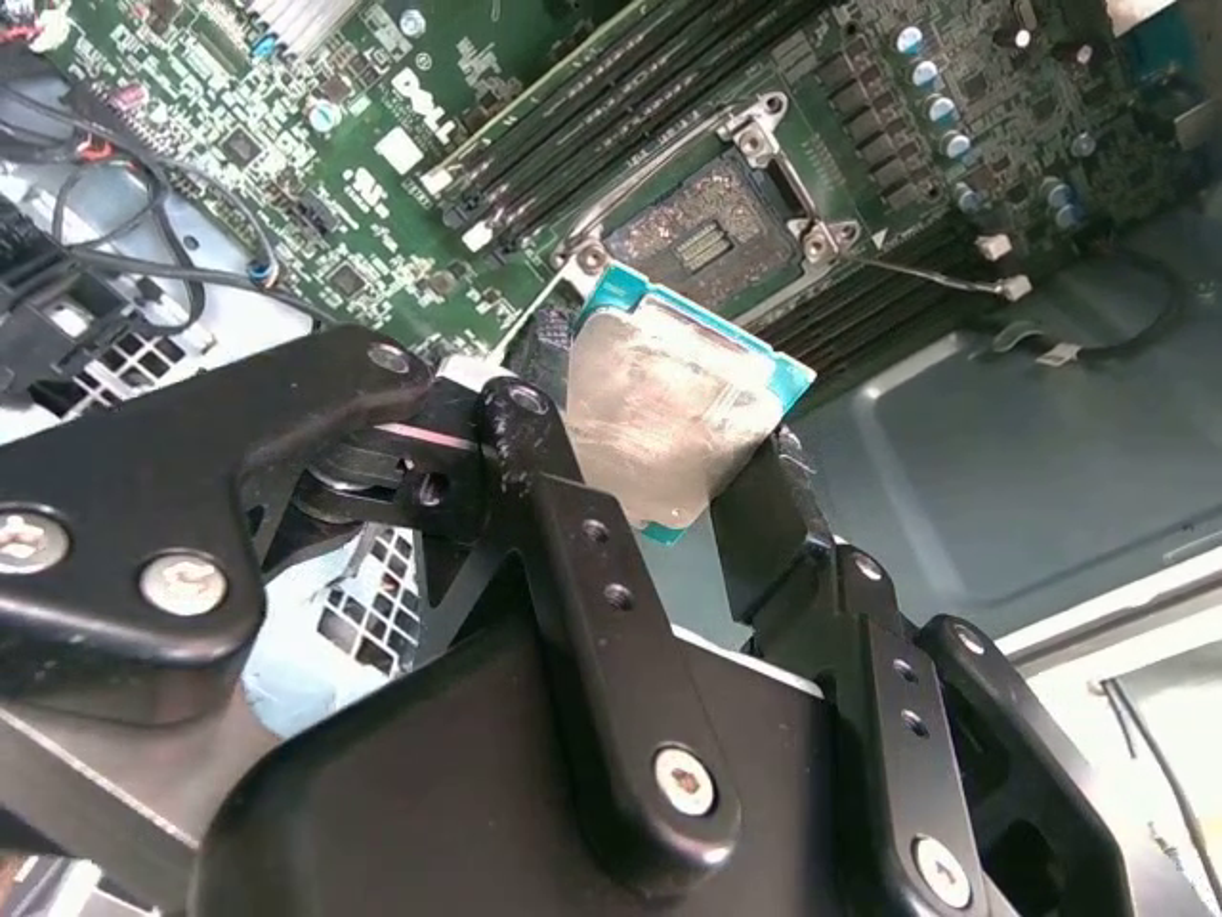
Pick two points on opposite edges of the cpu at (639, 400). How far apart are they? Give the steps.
Actual size ≈ 4.0 cm
Endpoints: (569, 360), (746, 462)
Size in the image = √((746 − 569)² + (462 − 360)²) = 204 px
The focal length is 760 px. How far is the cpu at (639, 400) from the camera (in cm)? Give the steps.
Depth = focal length × actual size ÷ size in the image = 760 × 4.0 ÷ 204 = 14.9 cm
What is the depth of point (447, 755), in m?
0.062
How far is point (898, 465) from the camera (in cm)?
28.3
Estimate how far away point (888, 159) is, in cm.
26.7
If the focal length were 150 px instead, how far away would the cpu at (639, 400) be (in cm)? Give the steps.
Depth = focal length × actual size ÷ size in the image = 150 × 4.0 ÷ 204 = 2.9 cm
